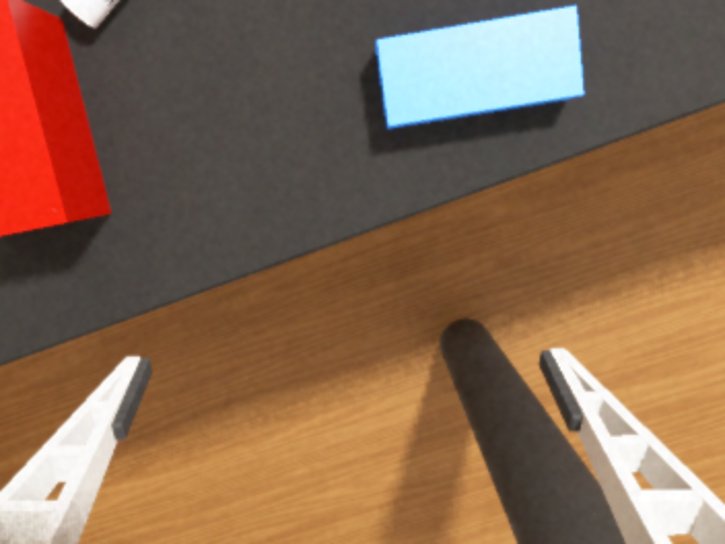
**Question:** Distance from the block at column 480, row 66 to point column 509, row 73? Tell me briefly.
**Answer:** Somewhere around 1.3 cm.

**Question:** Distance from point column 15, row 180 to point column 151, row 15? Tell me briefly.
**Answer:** Somewhere around 10.6 cm.

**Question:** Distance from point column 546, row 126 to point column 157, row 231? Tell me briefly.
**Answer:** Somewhere around 20.3 cm.

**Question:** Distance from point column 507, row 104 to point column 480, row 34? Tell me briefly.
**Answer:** Somewhere around 3.3 cm.

